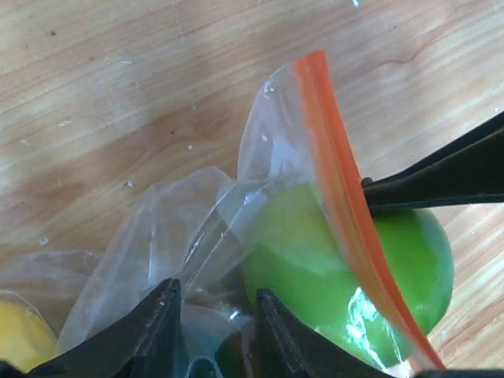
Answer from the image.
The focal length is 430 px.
Swinging the camera right or left: which one points it more at the orange zip strip?
right
Suppose the image is mirrored so that its left and right trade places. Is the orange zip strip then on the right or left side?
left
